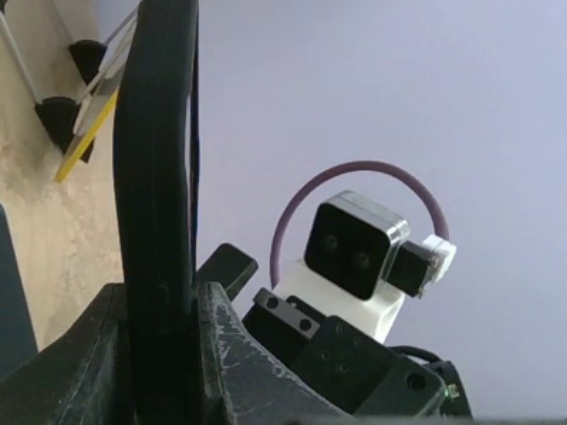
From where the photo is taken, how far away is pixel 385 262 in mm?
301

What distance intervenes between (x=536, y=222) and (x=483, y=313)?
125 mm

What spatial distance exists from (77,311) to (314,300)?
0.979ft

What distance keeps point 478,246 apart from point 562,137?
0.527ft

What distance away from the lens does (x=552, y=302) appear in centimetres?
76.9

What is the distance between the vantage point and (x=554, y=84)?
0.766m

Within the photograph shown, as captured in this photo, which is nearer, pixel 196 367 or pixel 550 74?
pixel 196 367

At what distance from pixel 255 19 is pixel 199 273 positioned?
0.578m

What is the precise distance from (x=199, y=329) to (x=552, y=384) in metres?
0.760

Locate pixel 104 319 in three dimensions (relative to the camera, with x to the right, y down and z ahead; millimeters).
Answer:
(-33, 20, 109)

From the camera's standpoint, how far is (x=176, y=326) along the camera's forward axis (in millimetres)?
107

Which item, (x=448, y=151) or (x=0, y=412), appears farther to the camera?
(x=448, y=151)

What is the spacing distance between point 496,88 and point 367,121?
156 mm

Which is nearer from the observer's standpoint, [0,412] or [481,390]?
[0,412]

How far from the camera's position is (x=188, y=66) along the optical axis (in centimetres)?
10.1

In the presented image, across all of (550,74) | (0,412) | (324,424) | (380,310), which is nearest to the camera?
(324,424)

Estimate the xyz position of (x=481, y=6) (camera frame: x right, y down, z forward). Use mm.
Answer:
(238, -252, 774)

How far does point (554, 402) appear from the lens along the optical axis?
77.0 centimetres

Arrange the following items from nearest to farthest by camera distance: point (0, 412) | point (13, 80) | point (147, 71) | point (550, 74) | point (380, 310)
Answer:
point (0, 412), point (147, 71), point (380, 310), point (13, 80), point (550, 74)

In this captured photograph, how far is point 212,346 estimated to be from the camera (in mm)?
98

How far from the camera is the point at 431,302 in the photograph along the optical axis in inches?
30.75

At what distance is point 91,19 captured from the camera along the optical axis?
2.485 ft

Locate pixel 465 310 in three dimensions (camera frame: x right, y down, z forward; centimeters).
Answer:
(21.5, 11.8, 77.7)
